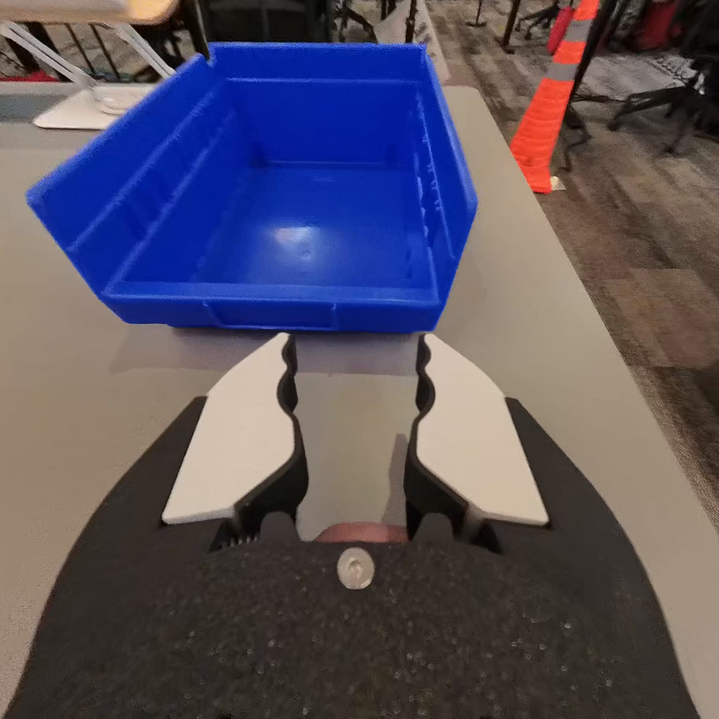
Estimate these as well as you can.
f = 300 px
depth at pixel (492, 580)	0.05m.
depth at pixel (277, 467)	0.07m.
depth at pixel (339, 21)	3.24m.
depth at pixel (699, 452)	0.85m.
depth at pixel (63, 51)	2.67m.
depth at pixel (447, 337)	0.22m.
